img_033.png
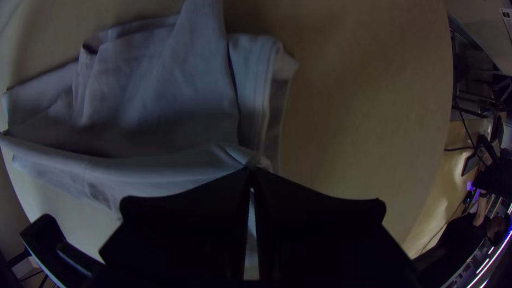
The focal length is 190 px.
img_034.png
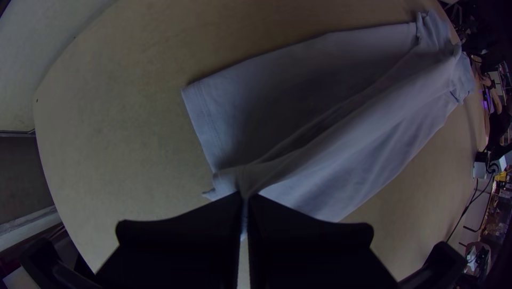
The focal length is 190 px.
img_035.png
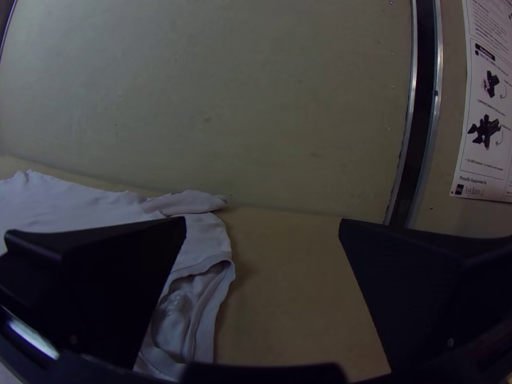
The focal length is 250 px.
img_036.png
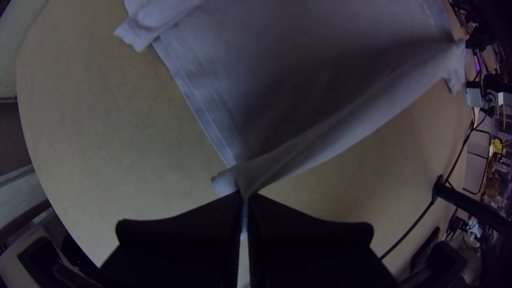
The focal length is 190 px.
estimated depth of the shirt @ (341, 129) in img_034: 16.0 centimeters.
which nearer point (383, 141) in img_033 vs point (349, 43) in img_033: Point (349, 43) in img_033.
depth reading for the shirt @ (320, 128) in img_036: 16.3 centimeters.
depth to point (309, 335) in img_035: 22.7 centimeters.
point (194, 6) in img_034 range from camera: 17.0 centimeters.
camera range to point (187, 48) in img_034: 17.1 centimeters.
